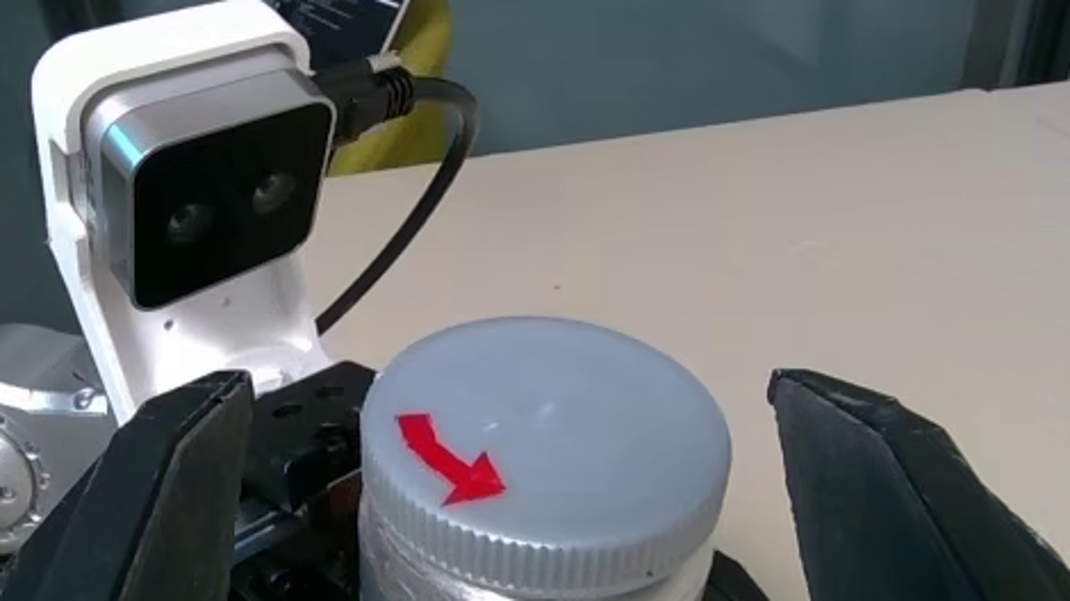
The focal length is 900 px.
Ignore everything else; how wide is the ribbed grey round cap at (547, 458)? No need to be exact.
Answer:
5 centimetres
